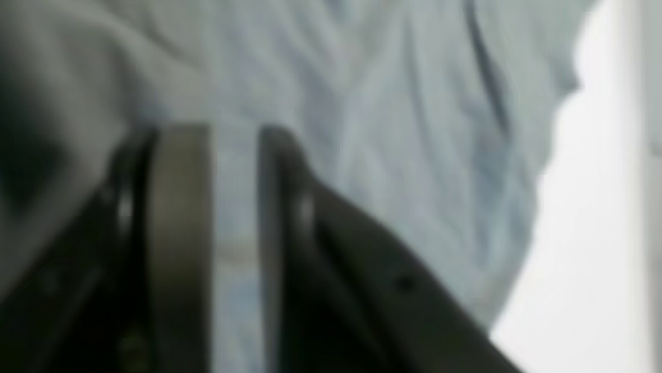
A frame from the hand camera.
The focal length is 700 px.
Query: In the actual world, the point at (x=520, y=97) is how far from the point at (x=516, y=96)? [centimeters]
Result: Roughly 0.9 centimeters.
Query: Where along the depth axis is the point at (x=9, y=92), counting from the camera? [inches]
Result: Roughly 5.3 inches.
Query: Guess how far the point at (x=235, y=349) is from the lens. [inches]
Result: Roughly 7.5 inches.
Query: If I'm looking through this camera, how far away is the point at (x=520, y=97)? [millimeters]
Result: Roughly 340 millimeters.
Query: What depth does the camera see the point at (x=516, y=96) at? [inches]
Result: Roughly 13.0 inches.
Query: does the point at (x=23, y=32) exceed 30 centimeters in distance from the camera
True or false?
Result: False.
